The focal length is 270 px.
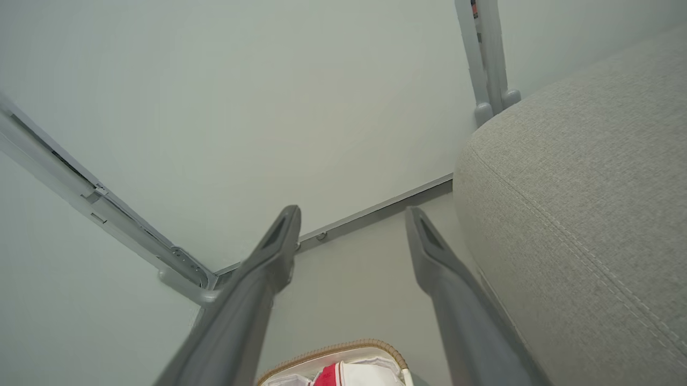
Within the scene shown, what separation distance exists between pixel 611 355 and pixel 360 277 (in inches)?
21.90

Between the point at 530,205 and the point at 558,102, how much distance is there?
15.5 centimetres

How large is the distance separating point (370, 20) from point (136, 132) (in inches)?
23.32

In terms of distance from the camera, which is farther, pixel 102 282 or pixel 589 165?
pixel 102 282

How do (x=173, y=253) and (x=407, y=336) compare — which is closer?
(x=407, y=336)

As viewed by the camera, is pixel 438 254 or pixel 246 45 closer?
pixel 438 254

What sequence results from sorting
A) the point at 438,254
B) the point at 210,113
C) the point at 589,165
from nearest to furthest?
the point at 438,254, the point at 589,165, the point at 210,113

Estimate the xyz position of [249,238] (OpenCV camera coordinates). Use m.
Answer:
(-0.293, 0.146, 0.828)

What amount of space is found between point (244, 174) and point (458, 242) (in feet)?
1.883

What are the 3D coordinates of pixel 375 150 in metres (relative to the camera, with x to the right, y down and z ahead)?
(0.087, -0.109, 0.682)

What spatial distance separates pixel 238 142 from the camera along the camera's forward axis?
65.0cm

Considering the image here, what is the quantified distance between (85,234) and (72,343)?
9.09 inches

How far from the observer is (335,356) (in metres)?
0.436

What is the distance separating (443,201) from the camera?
2.523 ft

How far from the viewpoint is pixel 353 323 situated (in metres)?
0.614

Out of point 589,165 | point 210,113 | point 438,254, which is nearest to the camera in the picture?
point 438,254

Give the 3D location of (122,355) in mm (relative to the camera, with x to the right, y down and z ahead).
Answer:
(-481, 356, 552)

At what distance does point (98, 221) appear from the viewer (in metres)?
0.614

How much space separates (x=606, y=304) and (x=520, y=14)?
0.592 m

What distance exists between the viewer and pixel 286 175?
71.0cm

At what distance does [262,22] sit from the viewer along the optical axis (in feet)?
1.683

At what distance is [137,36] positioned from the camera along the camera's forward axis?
504mm

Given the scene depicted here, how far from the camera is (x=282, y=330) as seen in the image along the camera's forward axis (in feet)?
2.285
